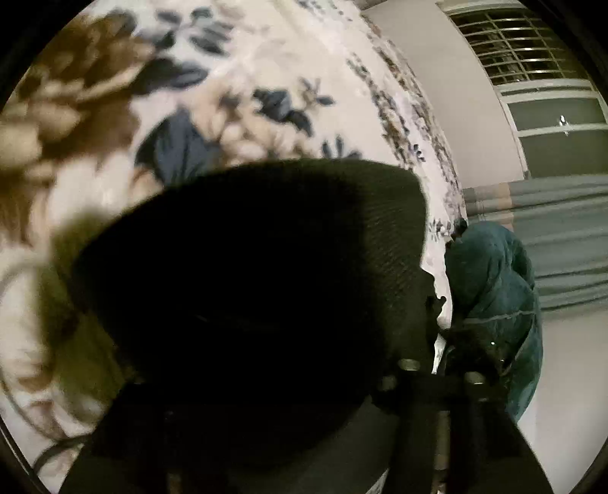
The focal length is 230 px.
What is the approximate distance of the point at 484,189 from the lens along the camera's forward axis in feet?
3.314

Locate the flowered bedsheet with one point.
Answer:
(235, 76)

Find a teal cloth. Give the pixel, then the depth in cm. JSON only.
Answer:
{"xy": [494, 288], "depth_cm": 45.6}

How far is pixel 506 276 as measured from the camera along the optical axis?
0.470m

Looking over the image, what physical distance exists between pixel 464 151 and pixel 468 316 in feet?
3.527

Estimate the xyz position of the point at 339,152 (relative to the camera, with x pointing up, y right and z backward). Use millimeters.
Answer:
(99, 31, -207)

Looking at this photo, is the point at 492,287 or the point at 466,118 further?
the point at 466,118

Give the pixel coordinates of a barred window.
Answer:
(524, 45)

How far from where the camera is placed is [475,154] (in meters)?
1.001

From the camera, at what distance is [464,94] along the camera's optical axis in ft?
2.888

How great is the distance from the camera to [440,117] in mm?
1030

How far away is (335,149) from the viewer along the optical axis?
204 millimetres

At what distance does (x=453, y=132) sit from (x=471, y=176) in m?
0.286

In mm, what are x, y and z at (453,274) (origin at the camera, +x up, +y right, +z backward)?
(-46, 369, -503)

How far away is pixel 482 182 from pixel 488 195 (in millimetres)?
108

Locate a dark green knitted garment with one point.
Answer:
[266,266]

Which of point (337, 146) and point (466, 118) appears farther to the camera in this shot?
point (466, 118)

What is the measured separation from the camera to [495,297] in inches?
17.82

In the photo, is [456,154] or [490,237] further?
[456,154]

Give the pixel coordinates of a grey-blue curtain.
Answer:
(551, 235)

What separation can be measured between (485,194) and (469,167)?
0.617 ft

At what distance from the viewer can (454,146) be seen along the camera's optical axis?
41.62 inches
